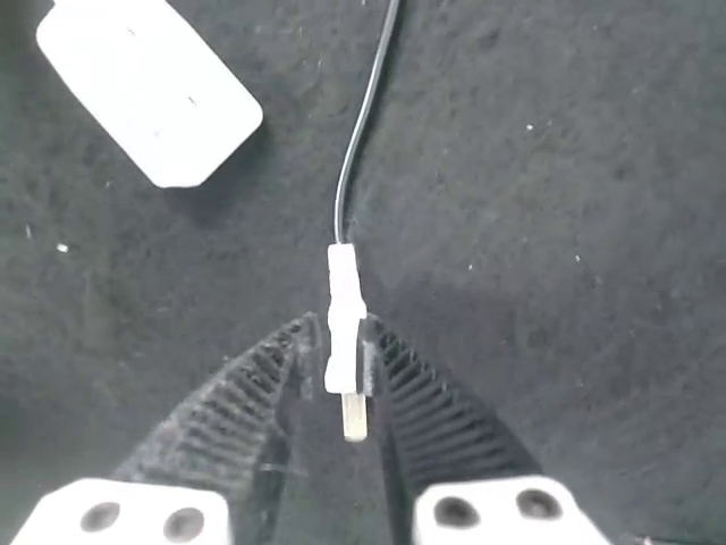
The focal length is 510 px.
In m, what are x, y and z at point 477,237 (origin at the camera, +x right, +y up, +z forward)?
(0.034, 0.008, 0.148)

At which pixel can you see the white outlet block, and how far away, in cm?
(148,90), 12.2 cm

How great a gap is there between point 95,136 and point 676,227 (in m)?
0.164

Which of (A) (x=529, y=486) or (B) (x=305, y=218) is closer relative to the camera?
(A) (x=529, y=486)

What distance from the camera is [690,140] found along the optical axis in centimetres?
14.0

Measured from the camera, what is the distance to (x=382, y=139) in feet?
0.465

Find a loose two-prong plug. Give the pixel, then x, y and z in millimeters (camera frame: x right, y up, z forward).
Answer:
(343, 324), at (-3, -14, 125)

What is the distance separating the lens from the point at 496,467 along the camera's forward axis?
84 millimetres

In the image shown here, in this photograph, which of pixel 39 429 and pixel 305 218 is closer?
pixel 305 218

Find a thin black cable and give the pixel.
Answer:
(361, 125)

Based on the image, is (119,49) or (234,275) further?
(234,275)

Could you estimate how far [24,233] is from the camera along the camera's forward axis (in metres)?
0.152

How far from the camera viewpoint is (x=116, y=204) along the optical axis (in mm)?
149

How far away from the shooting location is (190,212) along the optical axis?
149mm

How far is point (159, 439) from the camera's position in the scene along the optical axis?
0.285 feet

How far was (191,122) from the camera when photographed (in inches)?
4.85

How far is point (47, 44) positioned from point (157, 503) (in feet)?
0.357

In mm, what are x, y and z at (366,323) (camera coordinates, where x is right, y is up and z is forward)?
(2, -14, 126)

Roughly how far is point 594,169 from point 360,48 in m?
0.072

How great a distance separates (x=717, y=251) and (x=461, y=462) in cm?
11.2
